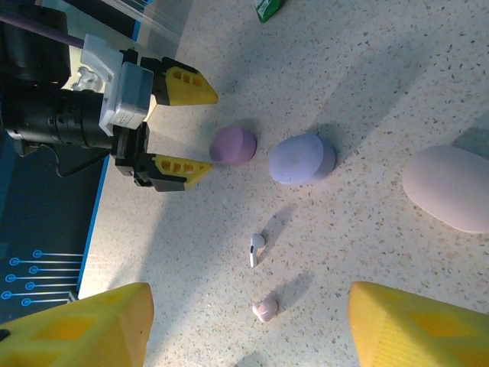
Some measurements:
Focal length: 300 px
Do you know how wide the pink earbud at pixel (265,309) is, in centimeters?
about 2.2 centimeters

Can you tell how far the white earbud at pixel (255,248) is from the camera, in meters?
about 0.289 meters

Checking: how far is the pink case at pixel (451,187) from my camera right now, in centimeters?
about 16.8 centimeters

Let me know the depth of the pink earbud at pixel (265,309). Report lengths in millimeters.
about 264 millimeters

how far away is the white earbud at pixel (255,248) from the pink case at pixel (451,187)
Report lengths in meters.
about 0.172 meters

